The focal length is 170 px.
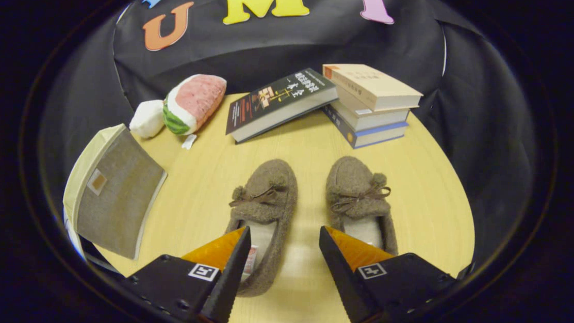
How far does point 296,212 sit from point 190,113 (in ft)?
1.238

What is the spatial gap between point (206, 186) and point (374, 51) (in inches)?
32.64

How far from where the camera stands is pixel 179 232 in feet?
0.745

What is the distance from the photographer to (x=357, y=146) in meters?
0.332

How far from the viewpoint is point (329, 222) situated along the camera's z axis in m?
0.240

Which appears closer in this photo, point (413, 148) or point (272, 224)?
point (272, 224)

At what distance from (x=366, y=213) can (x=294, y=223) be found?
0.116 metres

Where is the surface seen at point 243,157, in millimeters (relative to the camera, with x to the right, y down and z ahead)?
(-94, -10, 351)

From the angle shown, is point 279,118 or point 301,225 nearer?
point 301,225

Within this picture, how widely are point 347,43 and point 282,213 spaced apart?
0.733 meters

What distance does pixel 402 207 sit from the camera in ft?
0.751

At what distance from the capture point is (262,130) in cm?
37.2

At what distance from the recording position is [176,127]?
353mm

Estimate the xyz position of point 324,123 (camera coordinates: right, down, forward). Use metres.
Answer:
(0.097, -0.113, 0.410)

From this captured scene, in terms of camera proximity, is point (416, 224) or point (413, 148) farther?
point (413, 148)

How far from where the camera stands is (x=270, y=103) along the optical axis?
1.163 ft

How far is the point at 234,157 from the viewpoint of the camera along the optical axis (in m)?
0.352

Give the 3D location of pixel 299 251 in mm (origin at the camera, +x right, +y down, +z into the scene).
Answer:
(17, 152, 209)

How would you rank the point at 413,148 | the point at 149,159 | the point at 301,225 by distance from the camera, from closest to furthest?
the point at 301,225 < the point at 149,159 < the point at 413,148

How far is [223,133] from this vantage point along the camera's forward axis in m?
0.419

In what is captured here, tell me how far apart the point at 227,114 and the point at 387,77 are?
49.9 cm

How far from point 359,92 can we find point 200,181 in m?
0.390

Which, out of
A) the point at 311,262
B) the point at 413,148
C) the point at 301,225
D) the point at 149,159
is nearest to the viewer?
the point at 311,262
